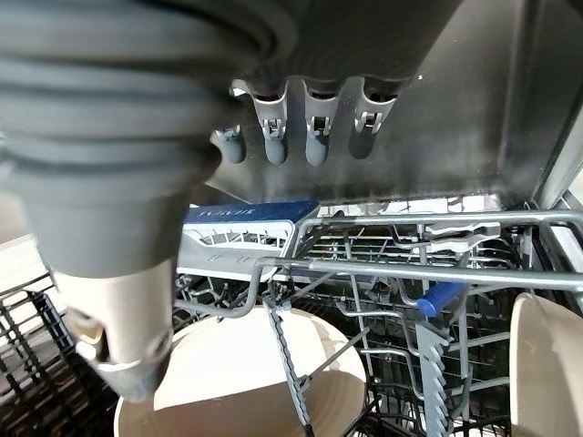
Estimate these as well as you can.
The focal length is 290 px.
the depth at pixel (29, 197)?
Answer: 5.0 cm, roughly.
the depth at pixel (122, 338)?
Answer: 6.9 cm, roughly.
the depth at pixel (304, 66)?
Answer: 7.5 cm, roughly.
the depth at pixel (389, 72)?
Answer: 8.3 cm, roughly.
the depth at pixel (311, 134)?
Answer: 16.0 cm, roughly.
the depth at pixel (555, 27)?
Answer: 13.6 cm, roughly.
